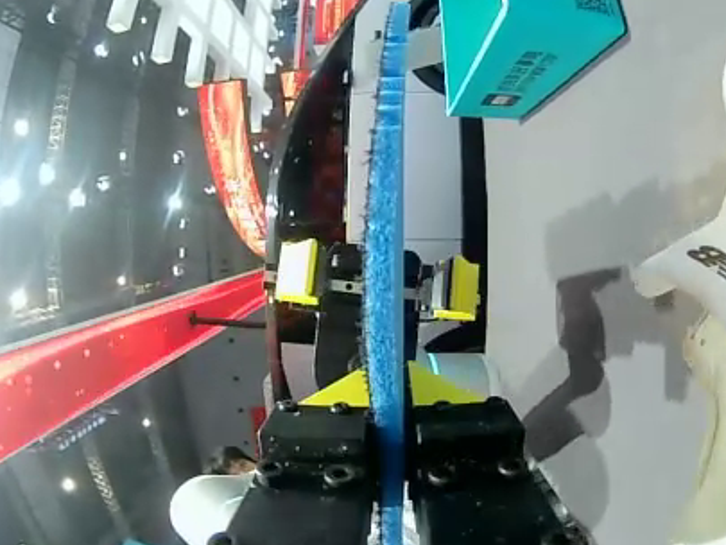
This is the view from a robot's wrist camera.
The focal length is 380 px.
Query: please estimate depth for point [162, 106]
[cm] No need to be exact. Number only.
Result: 504
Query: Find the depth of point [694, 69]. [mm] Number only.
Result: 183
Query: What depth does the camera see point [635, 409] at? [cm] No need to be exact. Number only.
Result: 31
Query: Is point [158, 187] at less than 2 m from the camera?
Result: no
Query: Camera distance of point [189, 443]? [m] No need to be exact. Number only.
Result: 5.85
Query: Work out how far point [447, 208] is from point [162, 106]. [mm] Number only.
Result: 5041
